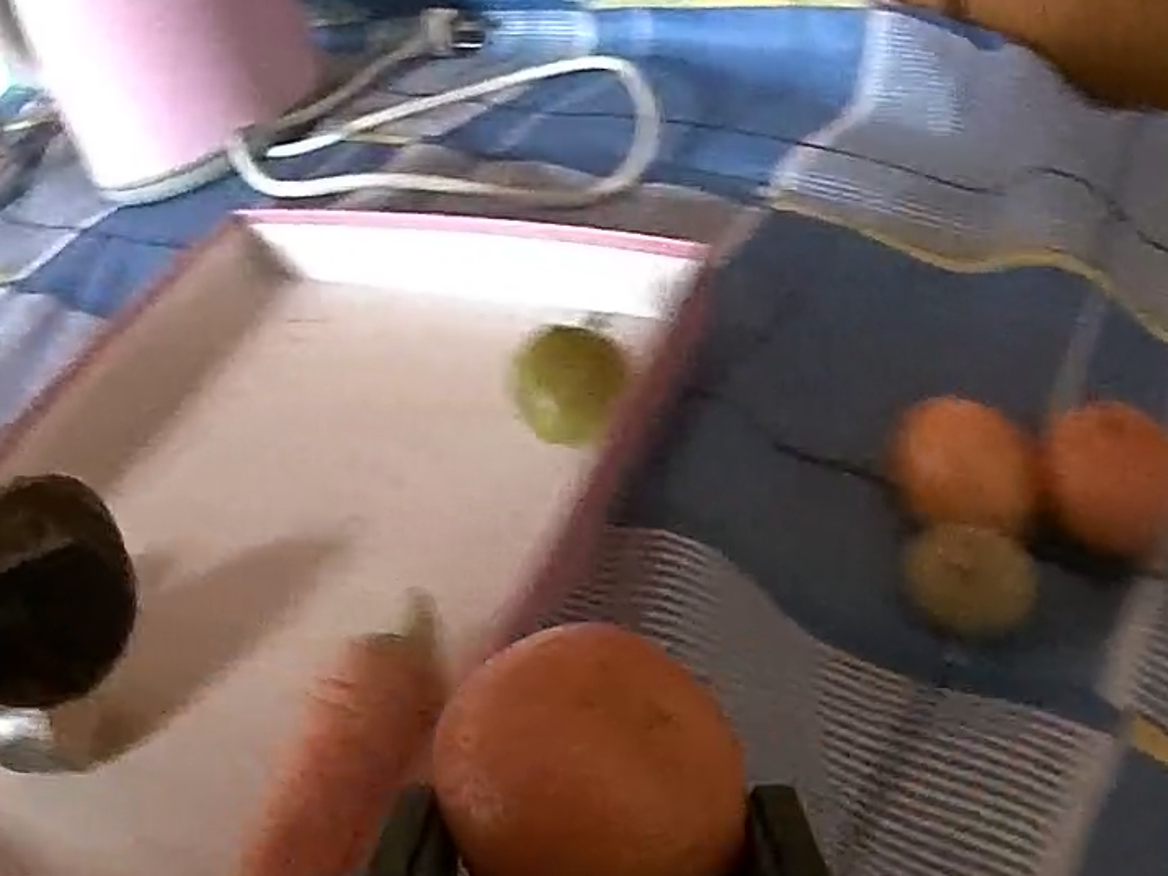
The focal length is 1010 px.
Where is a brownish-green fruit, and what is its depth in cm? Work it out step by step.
Position in the image: (574, 373)
Endpoints: (542, 437), (587, 329)
Apparent size = sqrt((587 - 542)^2 + (437 - 329)^2) = 117 px
True size ≈ 3.2 cm
Distance from the camera = focal length * true size / apparent size = 1010 * 3.2 / 117 = 27.6 cm
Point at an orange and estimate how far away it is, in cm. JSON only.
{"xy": [582, 757], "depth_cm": 10.8}
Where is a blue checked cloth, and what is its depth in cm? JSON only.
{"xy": [990, 226], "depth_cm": 32.2}
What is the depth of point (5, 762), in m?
0.215
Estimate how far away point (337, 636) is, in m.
0.245
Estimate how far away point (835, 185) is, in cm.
35.6
